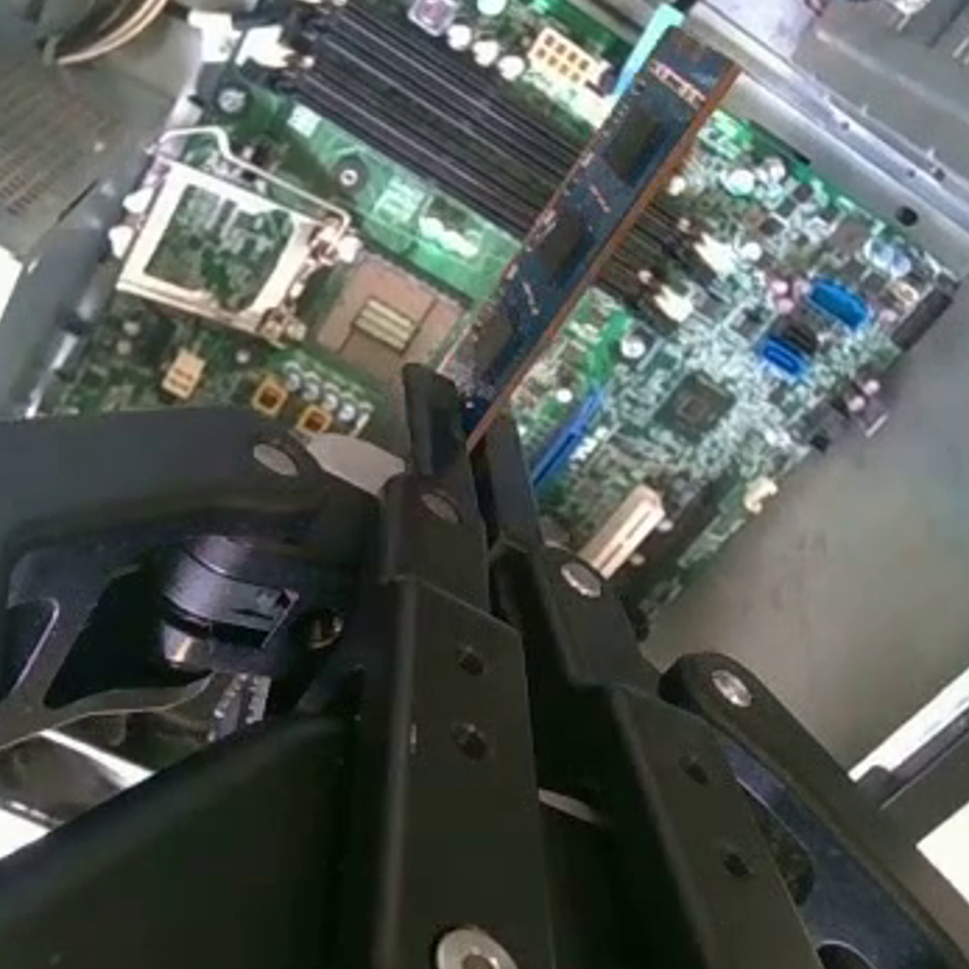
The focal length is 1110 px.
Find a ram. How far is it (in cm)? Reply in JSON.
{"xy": [615, 210], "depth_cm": 14.0}
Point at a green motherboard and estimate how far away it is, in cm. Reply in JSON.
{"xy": [749, 409], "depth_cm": 39.6}
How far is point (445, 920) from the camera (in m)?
0.07
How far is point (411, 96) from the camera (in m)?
0.34
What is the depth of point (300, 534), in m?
0.11
